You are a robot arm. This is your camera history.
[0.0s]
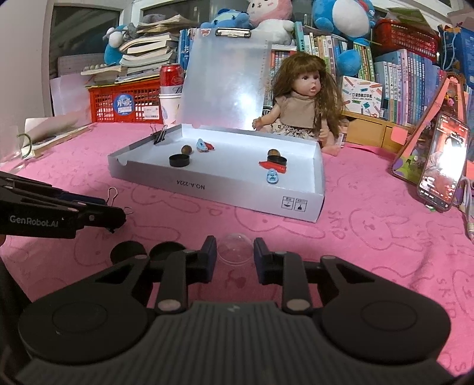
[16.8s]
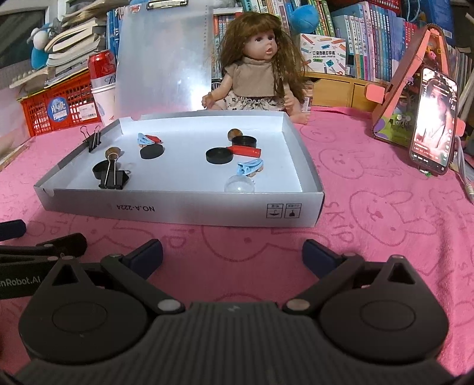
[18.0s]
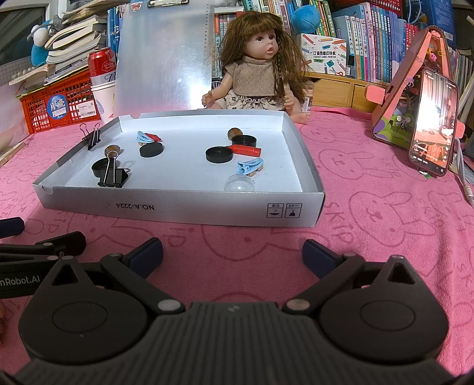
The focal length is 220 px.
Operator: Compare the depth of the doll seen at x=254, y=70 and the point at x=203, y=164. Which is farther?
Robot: the doll seen at x=254, y=70
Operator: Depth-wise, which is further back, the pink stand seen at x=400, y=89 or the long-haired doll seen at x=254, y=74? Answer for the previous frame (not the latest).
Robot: the long-haired doll
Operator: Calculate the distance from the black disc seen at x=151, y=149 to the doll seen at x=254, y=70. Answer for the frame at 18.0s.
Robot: about 261 mm
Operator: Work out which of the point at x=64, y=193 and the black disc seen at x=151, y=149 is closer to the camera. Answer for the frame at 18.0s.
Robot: the point at x=64, y=193
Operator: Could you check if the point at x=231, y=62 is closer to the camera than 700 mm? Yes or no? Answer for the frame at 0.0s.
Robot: yes
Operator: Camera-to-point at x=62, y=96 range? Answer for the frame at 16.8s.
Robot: about 452 mm
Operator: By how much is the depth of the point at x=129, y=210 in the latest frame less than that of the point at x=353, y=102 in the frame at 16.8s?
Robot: 289 mm
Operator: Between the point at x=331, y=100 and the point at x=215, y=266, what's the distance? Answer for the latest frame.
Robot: about 494 mm
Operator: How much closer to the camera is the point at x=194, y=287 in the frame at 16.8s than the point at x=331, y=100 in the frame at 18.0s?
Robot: 342 mm
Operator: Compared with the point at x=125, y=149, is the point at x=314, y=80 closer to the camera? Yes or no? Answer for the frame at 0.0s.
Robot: no
